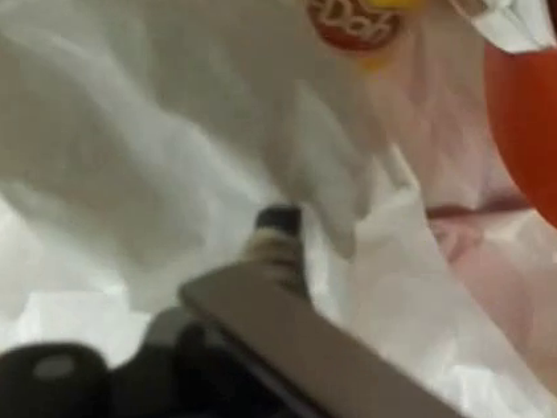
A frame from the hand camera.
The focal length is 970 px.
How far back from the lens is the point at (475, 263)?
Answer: 30.4 cm.
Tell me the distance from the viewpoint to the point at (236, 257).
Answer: 17.3 cm.
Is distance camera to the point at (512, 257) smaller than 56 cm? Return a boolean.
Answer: True
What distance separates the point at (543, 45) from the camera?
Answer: 21.1 cm.
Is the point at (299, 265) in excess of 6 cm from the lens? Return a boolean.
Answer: True
